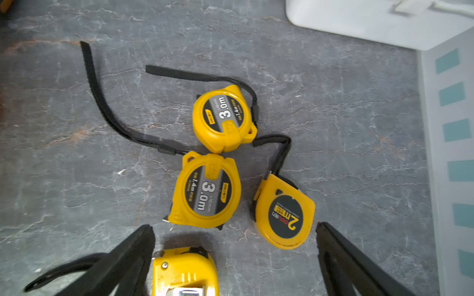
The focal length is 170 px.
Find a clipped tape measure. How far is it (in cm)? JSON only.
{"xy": [206, 196], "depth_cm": 14.5}
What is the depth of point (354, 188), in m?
0.205
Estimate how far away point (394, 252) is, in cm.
19.7
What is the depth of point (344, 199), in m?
0.200
